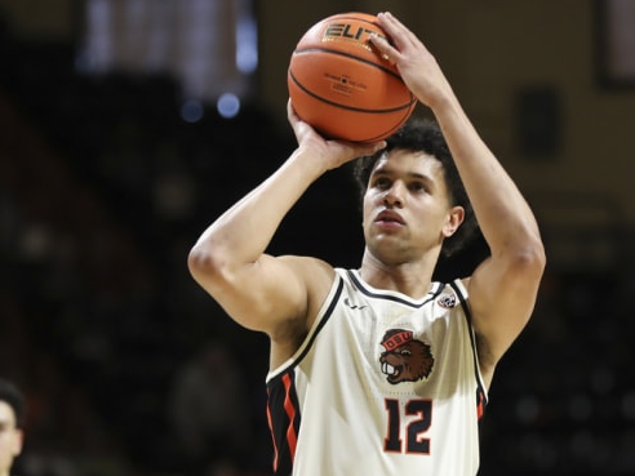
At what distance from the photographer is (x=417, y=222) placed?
6576 mm

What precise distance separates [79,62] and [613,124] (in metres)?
5.60

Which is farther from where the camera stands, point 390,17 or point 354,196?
point 354,196

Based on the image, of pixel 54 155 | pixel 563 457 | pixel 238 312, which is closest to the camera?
pixel 238 312

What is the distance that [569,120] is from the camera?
86.2ft

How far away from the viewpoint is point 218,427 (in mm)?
20303

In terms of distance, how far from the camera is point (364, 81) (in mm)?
6432

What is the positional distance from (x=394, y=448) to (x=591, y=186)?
20086 mm

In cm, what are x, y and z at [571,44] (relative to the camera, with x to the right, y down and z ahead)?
(232, -177, 2629)

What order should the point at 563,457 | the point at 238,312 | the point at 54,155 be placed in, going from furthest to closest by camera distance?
the point at 54,155 → the point at 563,457 → the point at 238,312

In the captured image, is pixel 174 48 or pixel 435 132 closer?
pixel 435 132

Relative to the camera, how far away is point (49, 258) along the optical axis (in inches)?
950

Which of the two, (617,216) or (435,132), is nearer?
(435,132)

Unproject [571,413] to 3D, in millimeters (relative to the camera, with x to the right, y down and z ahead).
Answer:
(1825, 1263, 20663)

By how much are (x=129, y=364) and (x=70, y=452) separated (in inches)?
43.4

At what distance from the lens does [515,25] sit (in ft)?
87.1

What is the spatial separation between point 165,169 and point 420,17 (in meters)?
3.35

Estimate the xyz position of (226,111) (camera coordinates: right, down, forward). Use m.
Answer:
(-0.89, -1.24, 28.13)

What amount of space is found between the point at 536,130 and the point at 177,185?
3.64 meters

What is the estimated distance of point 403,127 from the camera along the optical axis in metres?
6.84

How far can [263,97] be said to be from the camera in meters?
28.1

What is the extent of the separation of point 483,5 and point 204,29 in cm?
355

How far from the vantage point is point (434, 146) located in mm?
6788
